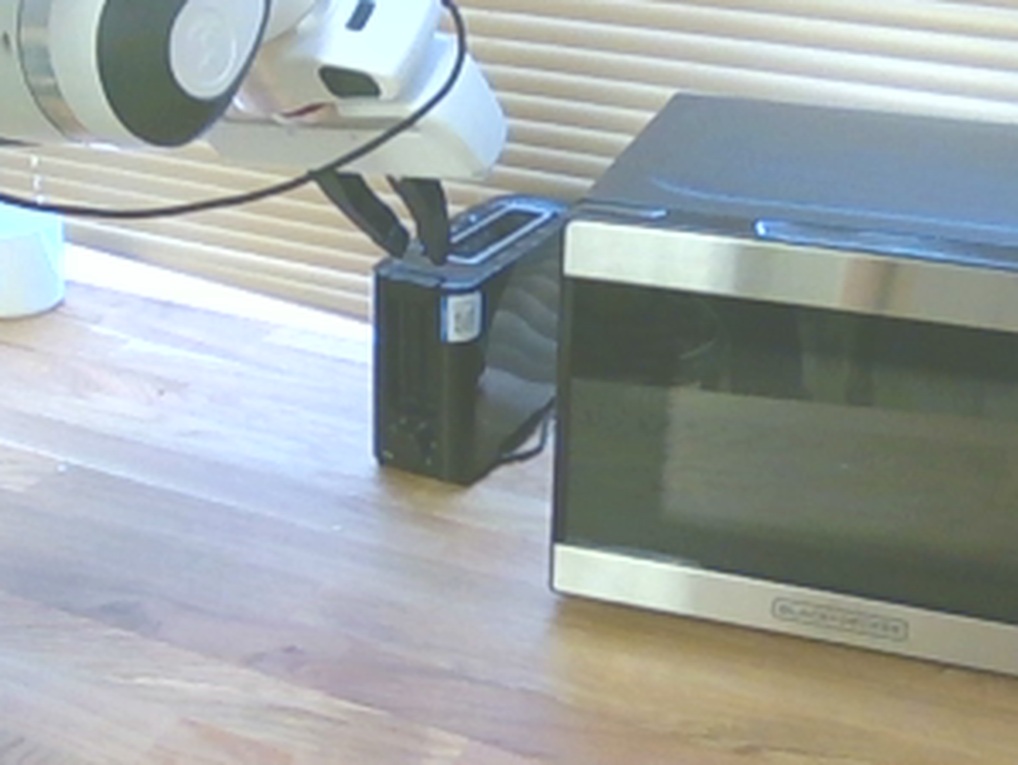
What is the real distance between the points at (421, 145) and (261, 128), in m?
0.108
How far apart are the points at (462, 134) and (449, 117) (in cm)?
1.4
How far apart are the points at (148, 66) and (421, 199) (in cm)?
24.5
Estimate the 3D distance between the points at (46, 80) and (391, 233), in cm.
30.4
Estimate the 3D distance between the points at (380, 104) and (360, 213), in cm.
14.8
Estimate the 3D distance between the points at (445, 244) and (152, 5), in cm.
29.9
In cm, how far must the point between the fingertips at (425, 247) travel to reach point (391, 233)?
2.4
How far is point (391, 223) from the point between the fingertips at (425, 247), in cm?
2.7
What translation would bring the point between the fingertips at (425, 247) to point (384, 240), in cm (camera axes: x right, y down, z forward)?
-2.6, -0.2, -1.2
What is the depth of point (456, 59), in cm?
70.4
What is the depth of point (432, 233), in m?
0.835
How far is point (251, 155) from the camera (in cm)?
81.6
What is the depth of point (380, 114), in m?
0.731
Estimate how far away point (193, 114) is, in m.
0.609
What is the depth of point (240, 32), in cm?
61.5
